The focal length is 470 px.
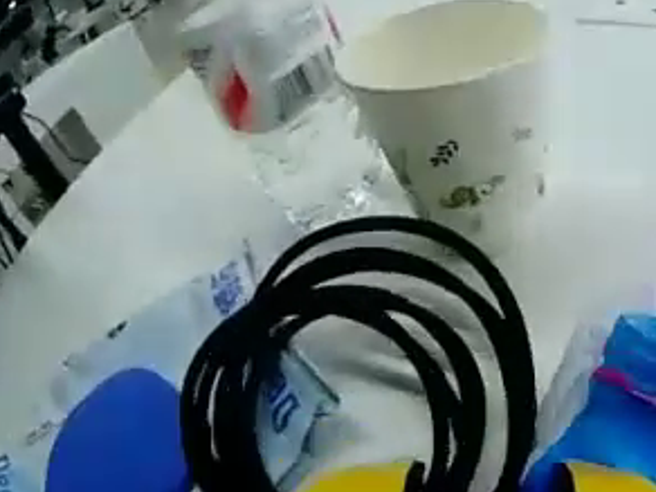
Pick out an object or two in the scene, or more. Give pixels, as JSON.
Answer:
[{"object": "cable", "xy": [362, 383]}]

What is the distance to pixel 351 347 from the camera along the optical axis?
0.174 m

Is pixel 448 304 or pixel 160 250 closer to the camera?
pixel 448 304

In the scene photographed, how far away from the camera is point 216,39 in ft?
0.503

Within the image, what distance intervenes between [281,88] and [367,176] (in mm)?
63

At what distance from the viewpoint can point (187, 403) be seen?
152mm

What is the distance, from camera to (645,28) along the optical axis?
0.794 ft

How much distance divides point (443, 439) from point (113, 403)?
0.150 meters

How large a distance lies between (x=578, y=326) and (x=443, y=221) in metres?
0.061

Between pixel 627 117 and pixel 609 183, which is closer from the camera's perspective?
pixel 609 183

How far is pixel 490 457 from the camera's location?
0.406 ft

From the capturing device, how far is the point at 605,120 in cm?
19.7

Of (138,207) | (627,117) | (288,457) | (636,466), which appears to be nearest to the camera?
(636,466)

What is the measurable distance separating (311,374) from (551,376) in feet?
0.247

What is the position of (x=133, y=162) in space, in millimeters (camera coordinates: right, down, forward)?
(-184, -73, 408)

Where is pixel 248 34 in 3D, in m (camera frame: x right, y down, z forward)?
(-0.032, -0.071, 0.151)

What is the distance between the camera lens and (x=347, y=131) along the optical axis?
0.622 ft

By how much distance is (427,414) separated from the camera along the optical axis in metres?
0.142
